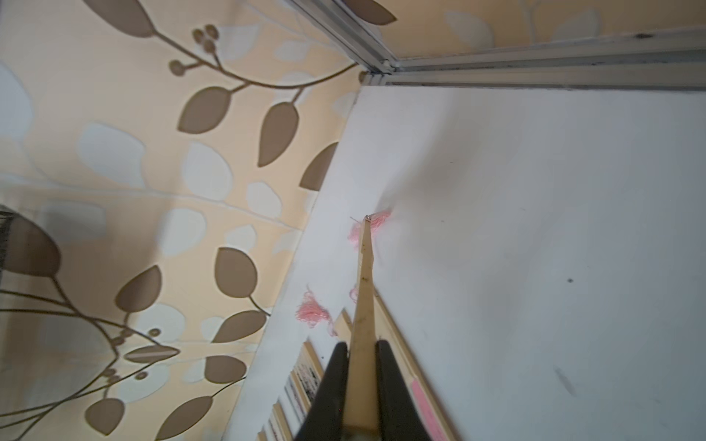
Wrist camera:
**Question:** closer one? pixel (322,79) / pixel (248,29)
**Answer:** pixel (248,29)

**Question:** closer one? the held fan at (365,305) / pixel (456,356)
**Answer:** held fan at (365,305)

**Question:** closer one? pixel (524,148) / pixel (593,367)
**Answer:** pixel (593,367)

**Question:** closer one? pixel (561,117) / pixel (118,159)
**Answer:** pixel (561,117)

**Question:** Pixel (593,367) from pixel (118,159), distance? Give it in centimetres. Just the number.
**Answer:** 52.3

